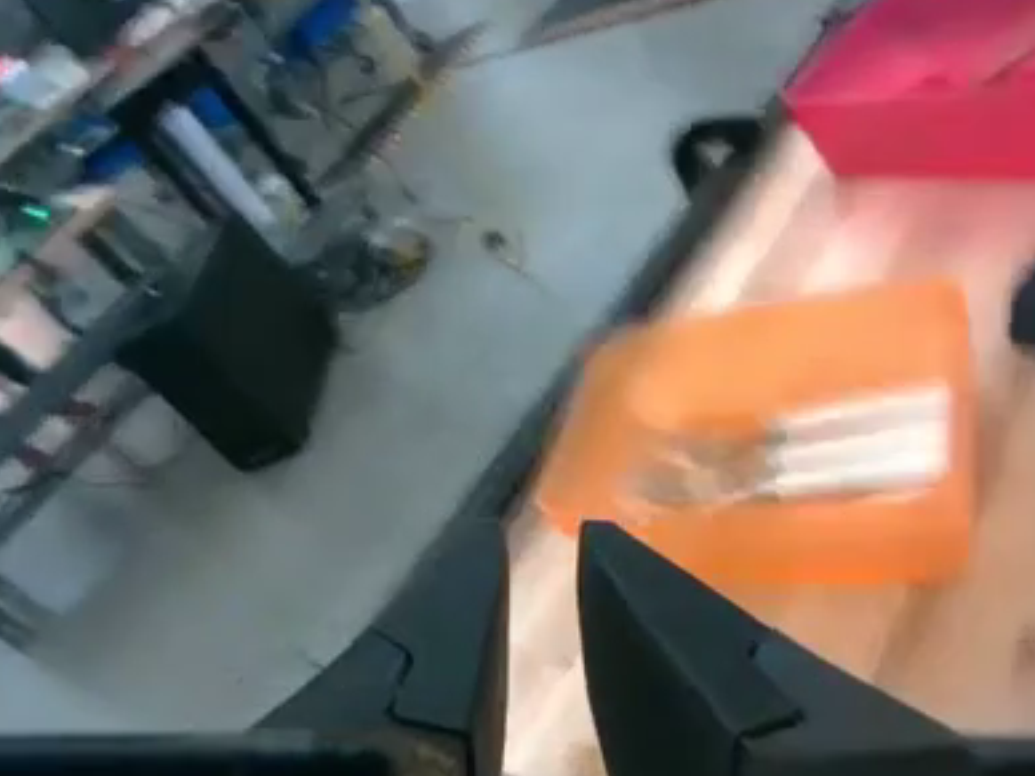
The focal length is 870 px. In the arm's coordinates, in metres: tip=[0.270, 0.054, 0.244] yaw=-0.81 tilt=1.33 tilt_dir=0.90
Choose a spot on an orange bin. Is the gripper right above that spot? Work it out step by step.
Orange bin: pixel (793, 452)
Spot straight below the gripper: below the picture
Gap right in the picture: about 0.035 m
Gap up in the picture: about 0.258 m
Picture right, in the arm's axes = (cos(yaw), sin(yaw)) = (cos(-0.81), sin(-0.81)) = (0.689, -0.724)
Picture up, in the arm's axes = (-sin(yaw), cos(yaw)) = (0.724, 0.689)
Move = gap right * picture right + gap up * picture up = 0.035 * (0.689, -0.724) + 0.258 * (0.724, 0.689) = (0.211, 0.152) m
New position = tip + move = (0.270, 0.054) + (0.211, 0.152) = (0.481, 0.206) m
Length of the move = sqrt(0.211^2 + 0.152^2) = 0.260 m
Lined up (within 0.02 m)? 0.260 >= 0.02, so no
